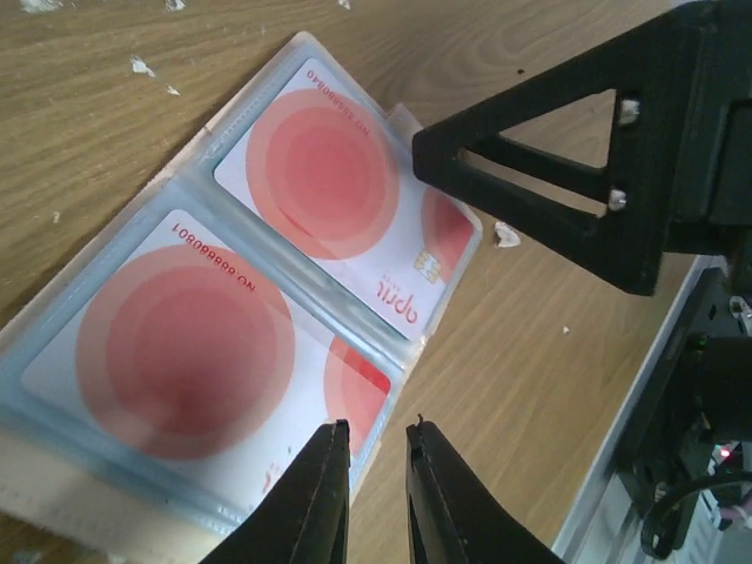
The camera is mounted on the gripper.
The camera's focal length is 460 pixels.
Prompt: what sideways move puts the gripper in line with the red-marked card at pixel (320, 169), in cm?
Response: left 1.8 centimetres

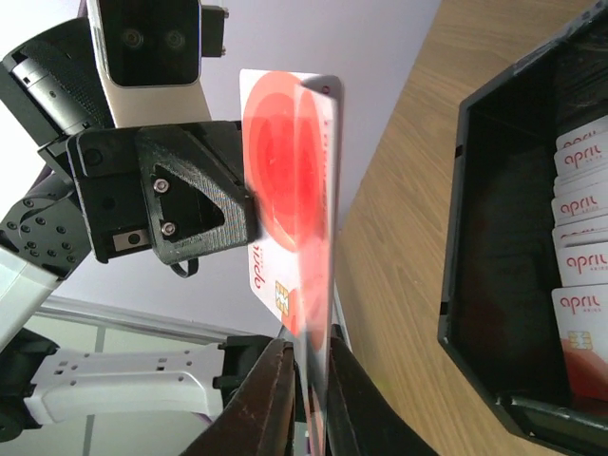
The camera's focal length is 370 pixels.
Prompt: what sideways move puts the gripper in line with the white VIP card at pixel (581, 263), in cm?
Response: right 14.0 centimetres

